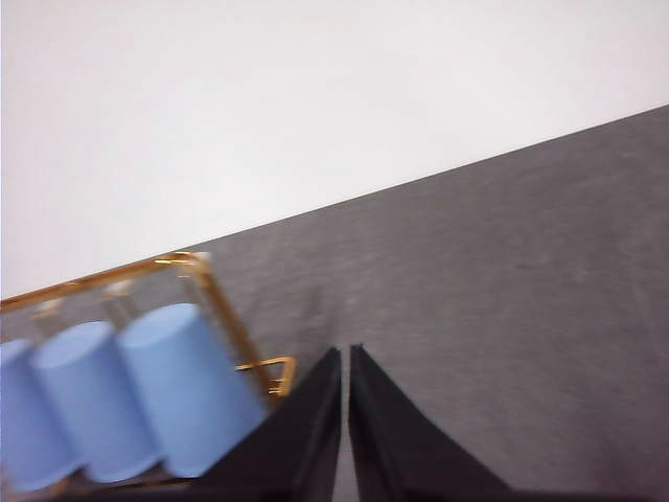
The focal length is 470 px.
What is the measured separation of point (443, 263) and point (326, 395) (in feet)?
1.481

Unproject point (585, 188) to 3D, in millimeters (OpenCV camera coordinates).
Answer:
(284, -71, 554)

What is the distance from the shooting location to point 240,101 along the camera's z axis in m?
0.696

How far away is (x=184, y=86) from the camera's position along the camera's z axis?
2.276 ft

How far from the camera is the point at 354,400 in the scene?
0.355ft

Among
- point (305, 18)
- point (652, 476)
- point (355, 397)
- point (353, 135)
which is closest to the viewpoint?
point (355, 397)

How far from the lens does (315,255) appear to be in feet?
2.180

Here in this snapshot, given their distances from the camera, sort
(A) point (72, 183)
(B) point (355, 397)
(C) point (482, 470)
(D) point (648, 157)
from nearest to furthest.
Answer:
(C) point (482, 470)
(B) point (355, 397)
(D) point (648, 157)
(A) point (72, 183)

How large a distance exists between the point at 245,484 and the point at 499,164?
69.9 centimetres

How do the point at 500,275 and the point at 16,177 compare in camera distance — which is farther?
the point at 16,177

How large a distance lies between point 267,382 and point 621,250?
0.350 metres

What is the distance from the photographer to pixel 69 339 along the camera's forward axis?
0.379m

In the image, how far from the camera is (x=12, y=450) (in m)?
0.393

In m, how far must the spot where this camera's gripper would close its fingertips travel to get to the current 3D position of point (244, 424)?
0.260

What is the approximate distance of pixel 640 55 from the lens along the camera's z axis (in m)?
0.606

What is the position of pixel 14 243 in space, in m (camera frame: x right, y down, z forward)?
(-0.601, -0.012, 0.865)

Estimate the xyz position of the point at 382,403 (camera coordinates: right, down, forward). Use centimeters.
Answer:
(0.8, 3.0, 9.1)

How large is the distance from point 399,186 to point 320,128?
0.156 m

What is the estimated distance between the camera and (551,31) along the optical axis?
0.606 m

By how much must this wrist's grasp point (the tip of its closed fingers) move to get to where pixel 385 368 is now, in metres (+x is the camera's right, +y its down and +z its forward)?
(0.038, 0.079, 0.306)

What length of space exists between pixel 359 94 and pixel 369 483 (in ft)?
2.090

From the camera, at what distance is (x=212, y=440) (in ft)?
1.108

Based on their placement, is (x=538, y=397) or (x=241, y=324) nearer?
(x=538, y=397)

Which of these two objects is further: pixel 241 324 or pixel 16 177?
pixel 16 177

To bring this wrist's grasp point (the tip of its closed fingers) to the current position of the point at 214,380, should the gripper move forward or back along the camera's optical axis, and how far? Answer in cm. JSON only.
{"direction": "forward", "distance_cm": 21.1}

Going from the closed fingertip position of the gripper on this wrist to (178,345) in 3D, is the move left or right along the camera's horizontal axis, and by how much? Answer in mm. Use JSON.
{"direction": "left", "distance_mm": 113}

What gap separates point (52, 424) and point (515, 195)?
1.808 feet
